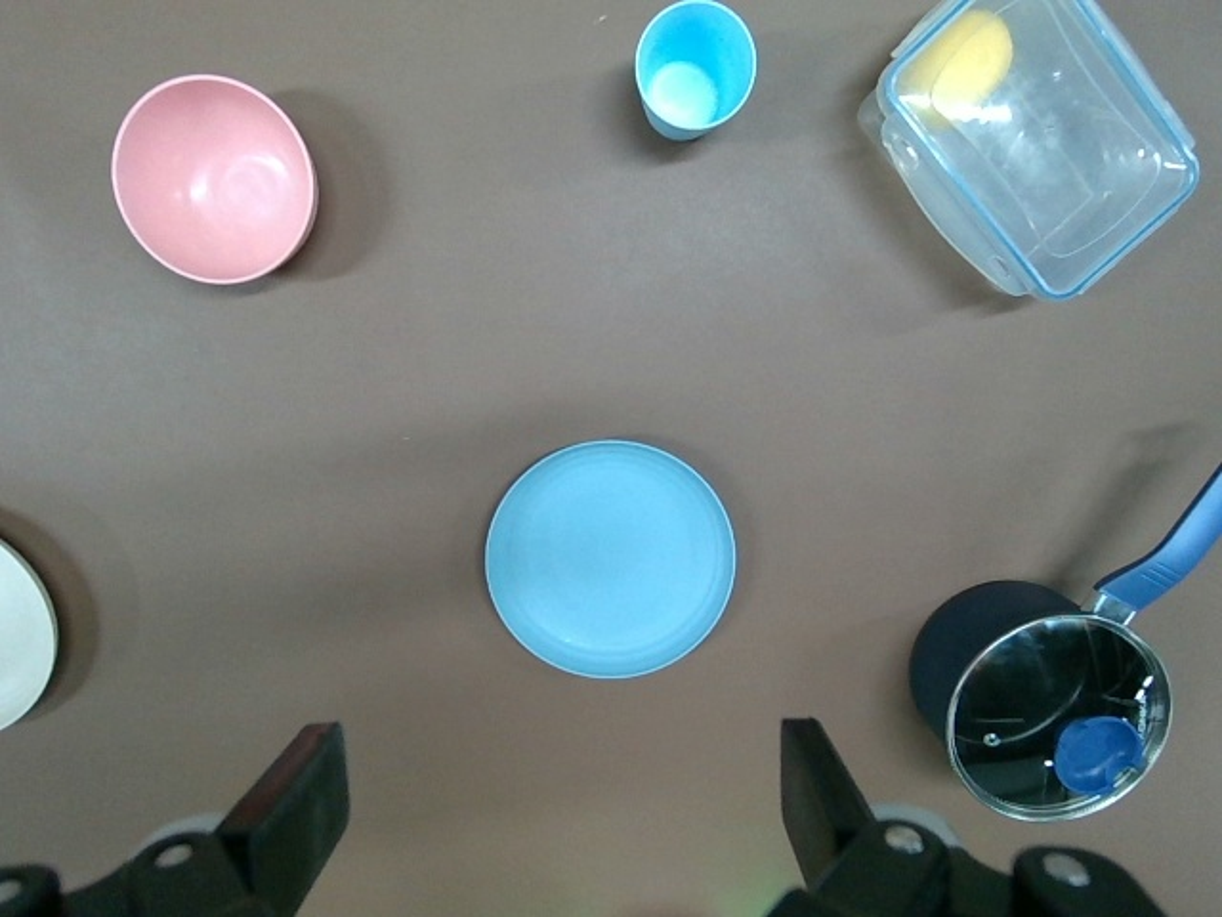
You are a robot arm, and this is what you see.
Give the depth of the light blue plate at [608, 560] relative to the camera. Give it in centimeters. A rough figure will do. 61 centimetres
The light blue plate at [608, 560] width in centimeters? A rough figure will do. 20 centimetres
